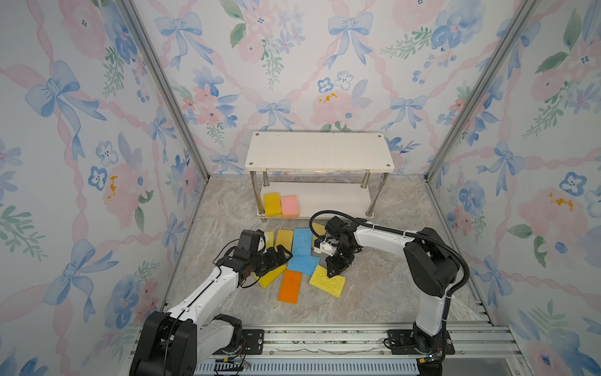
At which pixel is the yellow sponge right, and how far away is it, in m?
(273, 207), 0.987 m
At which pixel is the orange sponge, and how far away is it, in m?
(289, 289), 0.856 m
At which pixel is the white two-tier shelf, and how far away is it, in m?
(342, 169), 0.774 m
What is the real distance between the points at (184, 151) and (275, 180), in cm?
44.1
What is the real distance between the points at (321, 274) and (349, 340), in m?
0.230
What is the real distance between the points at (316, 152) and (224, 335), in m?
0.617
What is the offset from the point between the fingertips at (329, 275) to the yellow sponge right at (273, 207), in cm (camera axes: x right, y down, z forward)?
-22.8, -25.4, 10.7
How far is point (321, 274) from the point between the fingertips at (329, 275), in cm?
3.4
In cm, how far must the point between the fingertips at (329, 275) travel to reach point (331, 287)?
4.4
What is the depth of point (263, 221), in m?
1.053
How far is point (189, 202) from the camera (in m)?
1.113
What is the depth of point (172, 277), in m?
0.937
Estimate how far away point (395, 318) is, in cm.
80.8
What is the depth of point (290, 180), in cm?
121.6
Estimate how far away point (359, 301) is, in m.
0.840
